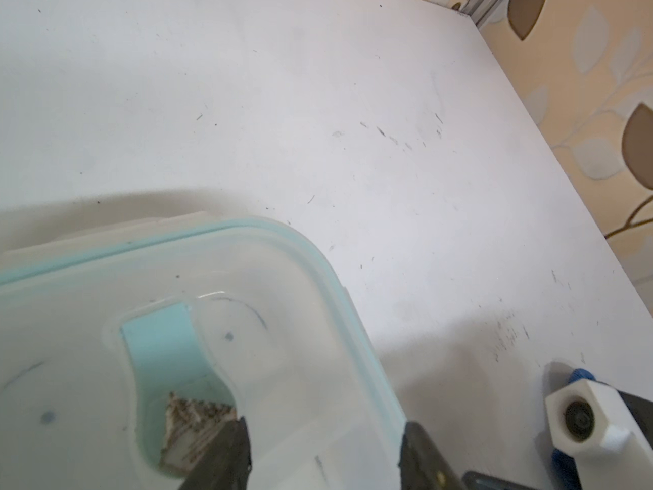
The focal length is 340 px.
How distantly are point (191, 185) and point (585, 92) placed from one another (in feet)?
1.864

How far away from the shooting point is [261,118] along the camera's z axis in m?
0.244

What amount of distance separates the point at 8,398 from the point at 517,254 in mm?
371

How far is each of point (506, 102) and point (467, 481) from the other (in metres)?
0.455

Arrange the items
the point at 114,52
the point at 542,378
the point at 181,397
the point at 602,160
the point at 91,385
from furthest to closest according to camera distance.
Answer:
the point at 602,160 > the point at 542,378 > the point at 114,52 > the point at 91,385 > the point at 181,397

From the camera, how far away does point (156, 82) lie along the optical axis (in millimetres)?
214

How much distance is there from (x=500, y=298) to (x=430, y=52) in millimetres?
296

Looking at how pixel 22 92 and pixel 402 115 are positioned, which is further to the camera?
pixel 402 115

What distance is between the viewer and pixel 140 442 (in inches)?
3.34

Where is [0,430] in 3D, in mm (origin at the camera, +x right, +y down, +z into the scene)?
(-119, 63, 122)

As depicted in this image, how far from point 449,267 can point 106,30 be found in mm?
284

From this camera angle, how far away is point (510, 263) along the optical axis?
31.9 centimetres

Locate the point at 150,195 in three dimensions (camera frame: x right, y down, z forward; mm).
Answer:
(-95, -25, 183)

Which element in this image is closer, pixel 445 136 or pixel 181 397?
pixel 181 397

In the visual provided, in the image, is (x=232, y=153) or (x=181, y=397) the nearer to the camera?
(x=181, y=397)

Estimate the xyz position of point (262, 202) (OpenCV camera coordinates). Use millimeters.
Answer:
(-41, -25, 214)

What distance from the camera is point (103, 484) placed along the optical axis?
0.424 feet

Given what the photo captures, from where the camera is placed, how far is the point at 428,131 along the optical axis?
344mm

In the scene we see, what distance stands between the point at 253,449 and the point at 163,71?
217 millimetres

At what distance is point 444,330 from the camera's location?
0.244m

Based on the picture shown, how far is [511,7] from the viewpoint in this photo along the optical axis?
1.804ft

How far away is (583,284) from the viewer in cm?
36.9

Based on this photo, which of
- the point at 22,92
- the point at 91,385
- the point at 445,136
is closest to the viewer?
the point at 91,385
